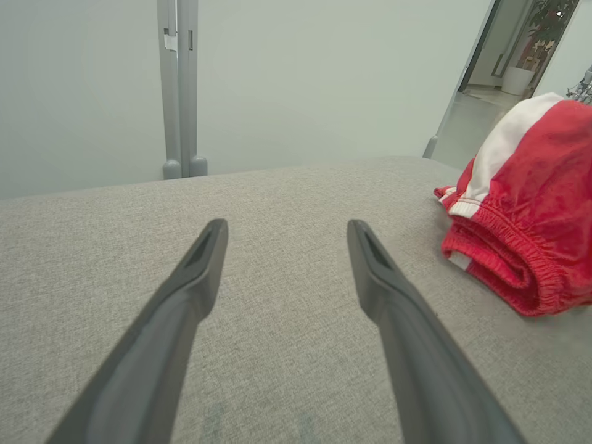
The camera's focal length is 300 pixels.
Please report the distance between the lens and the point at (211,98). I need it in cm. Answer: 60.9 cm.
How far does the camera sit from the point at (49,91), in cm? Answer: 46.0 cm.
I'm wondering how far the point at (49,91) is from the point at (142,372). I need it in cm. Answer: 60.6 cm.
Is the camera closer to the point at (142,372) than to the point at (238,277)? Write 1 for yes and 0 for no. Answer: 1
What is the true 3D distance from the point at (238,277) to the point at (404,328), in cm? Answer: 16.6 cm.
Which object lies further away from the lens, the point at (422,191) or the point at (293,25)? Answer: The point at (293,25).
Could you work out the distance between the point at (211,98) and the point at (293,25), in cm? Answer: 22.8 cm.
How far does the point at (404,328) lie from the point of view of this shot, in cm? Answer: 7.4 cm.
